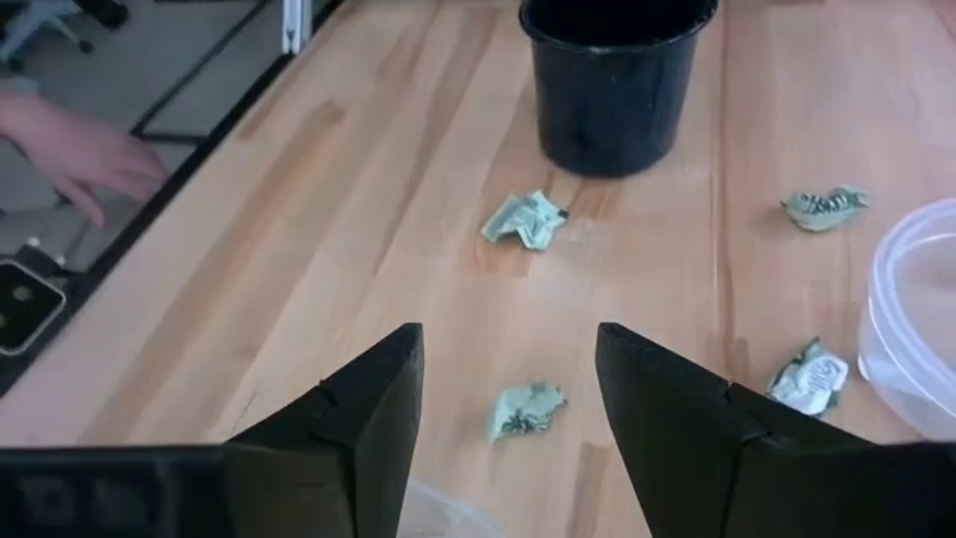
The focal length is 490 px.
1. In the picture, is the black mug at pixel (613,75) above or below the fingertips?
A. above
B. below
A
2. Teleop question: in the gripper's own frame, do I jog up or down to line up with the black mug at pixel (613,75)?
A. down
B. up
B
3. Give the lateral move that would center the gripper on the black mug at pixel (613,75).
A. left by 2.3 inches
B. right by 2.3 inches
B
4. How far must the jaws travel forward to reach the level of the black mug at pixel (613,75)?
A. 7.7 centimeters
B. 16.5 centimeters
B
